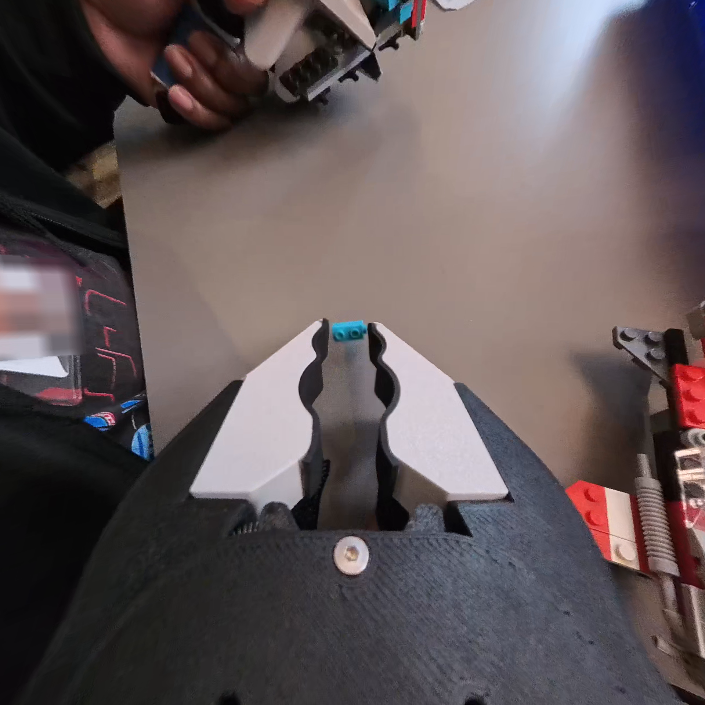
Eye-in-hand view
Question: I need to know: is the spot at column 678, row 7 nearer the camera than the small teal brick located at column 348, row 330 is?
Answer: no

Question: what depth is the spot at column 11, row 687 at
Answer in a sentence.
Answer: The distance from the camera to the spot at column 11, row 687 is 110 mm.

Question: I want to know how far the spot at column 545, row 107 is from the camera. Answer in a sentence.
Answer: The distance between the lens and the spot at column 545, row 107 is 184 mm.

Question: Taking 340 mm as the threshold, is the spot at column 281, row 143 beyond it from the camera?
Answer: no

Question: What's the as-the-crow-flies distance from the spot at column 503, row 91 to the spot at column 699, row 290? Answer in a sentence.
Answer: distance from the spot at column 503, row 91 to the spot at column 699, row 290 is roughly 166 mm

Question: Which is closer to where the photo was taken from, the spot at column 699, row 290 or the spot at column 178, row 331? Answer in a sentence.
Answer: Comparing the spot at column 699, row 290 with the spot at column 178, row 331, the nearer to the camera is the spot at column 699, row 290.

